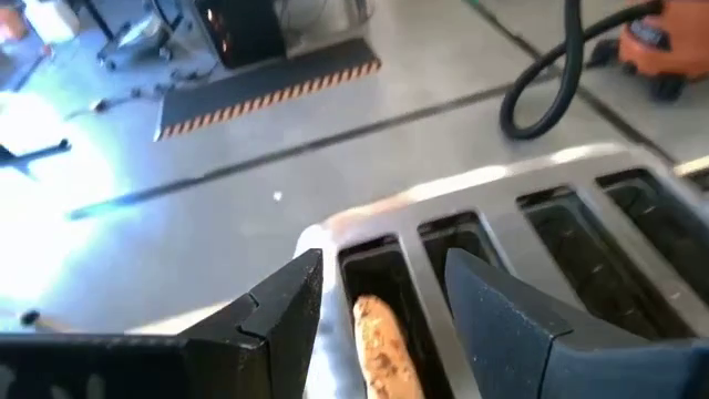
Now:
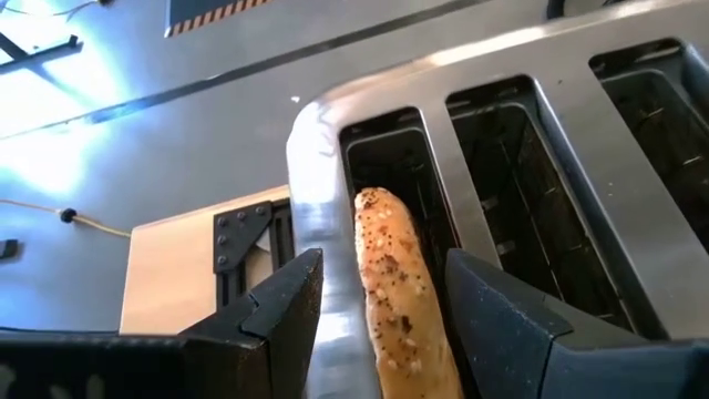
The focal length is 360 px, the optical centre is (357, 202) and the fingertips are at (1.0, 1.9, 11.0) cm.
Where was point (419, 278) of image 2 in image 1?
[406, 370]
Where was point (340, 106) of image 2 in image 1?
[338, 232]
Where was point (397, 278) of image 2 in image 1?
[390, 371]
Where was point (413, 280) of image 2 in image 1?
[402, 371]
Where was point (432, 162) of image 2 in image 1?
[410, 277]
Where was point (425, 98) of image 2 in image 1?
[403, 226]
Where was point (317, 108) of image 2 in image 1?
[320, 232]
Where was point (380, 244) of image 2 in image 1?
[376, 345]
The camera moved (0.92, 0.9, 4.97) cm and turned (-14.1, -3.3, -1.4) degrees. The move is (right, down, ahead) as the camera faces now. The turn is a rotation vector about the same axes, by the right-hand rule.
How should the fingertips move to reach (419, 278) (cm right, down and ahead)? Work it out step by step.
Same point in image 1: (406, 370)
Lens distortion: small
Without the rotation = (406, 370) rotated by (14.1, 3.3, 1.4) degrees = (420, 274)
Shift in y = 274 - 278 = -4 px, too small to triangulate
Depth ≈ 11.9 cm
Right of the camera = (x - centre x) * depth / focal length = (419 - 357) * 11.9 / 360 = 2.0 cm
Down from the camera = (y - centre y) * depth / focal length = (278 - 202) * 11.9 / 360 = 2.5 cm
From the fingertips = (right, down, depth) - fingertips = (2.0, 2.5, 11.9) - (1.0, 1.9, 11.0) = (1.0, 0.6, 0.9) cm
Between the fingers? maybe
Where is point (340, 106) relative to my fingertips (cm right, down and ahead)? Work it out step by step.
Same point in image 1: (338, 232)
Lens distortion: small
Without the rotation = (338, 232) rotated by (14.1, 3.3, 1.4) degrees = (359, 143)
Shift in y = 143 - 106 = 37 px
Pixels from centre = 143 - 202 = -59 px
Depth = (focal length * move down - pixels from centre * move ahead) / shift = (360 * 0.9 - (-59) * 4.97) / 37 = (324 - (-293.23)) / 37 = 617.23 / 37 = 16.7 cm
Right of the camera = (x - centre x) * depth / focal length = (340 - 357) * 16.7 / 360 = -0.8 cm
Down from the camera = (y - centre y) * depth / focal length = (106 - 202) * 16.7 / 360 = -4.5 cm
From the fingertips = (right, down, depth) - fingertips = (-0.8, -4.5, 16.7) - (1.0, 1.9, 11.0) = (-1.8, -6.4, 5.7) cm
Between the fingers? no
